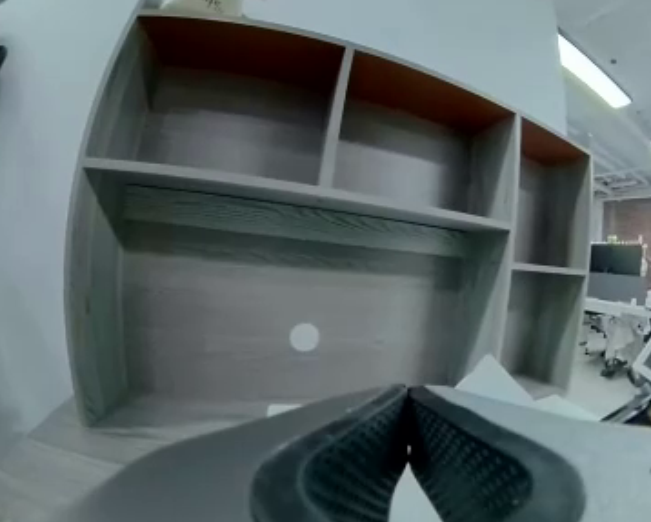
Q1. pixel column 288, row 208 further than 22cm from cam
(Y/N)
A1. Y

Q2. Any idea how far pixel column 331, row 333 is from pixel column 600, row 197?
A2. around 596.8cm

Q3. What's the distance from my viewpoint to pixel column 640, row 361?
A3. around 12.2cm

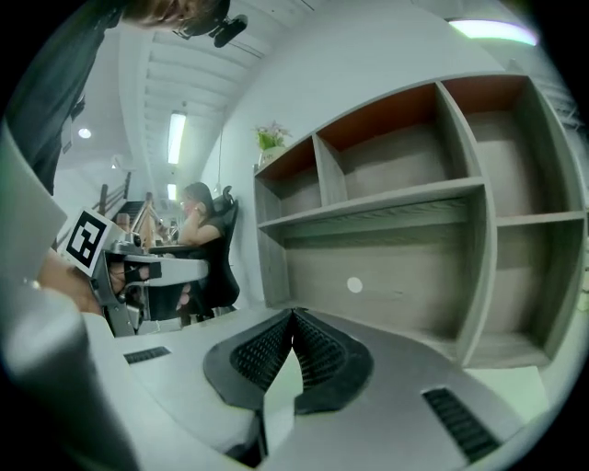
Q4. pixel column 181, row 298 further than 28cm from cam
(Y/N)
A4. N

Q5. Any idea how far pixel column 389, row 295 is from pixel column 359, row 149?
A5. around 43.7cm

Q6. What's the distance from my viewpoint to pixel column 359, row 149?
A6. around 36.1cm

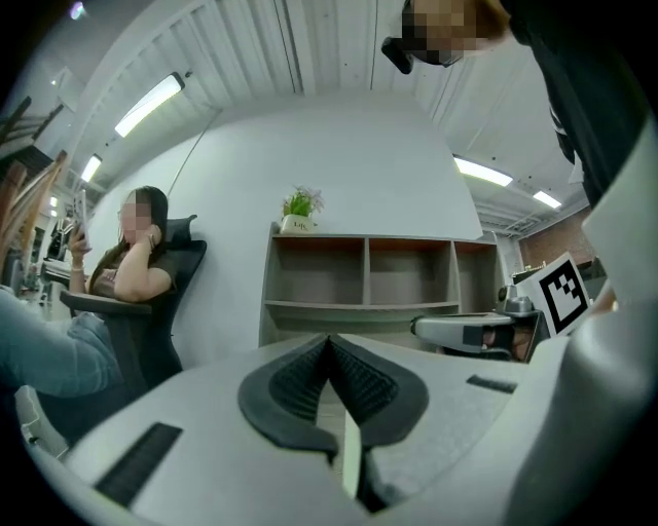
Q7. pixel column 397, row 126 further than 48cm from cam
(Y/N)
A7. Y

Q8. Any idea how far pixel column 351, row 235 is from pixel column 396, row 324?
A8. around 36.4cm

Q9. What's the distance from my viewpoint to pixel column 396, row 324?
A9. around 52.3cm

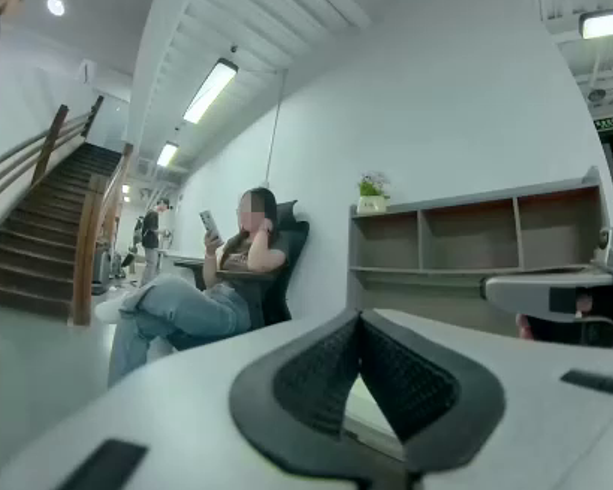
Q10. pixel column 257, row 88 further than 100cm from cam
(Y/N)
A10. Y

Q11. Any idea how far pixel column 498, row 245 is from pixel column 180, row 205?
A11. around 537.9cm

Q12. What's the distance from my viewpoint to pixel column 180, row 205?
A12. around 470.6cm

